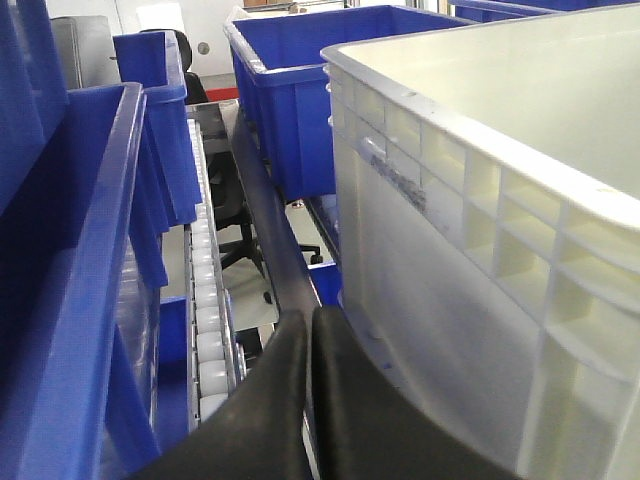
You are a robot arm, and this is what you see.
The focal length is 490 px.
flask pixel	flask not found
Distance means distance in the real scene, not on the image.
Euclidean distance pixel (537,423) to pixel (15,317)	440mm
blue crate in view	yes
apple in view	no
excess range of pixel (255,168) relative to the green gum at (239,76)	not in the image
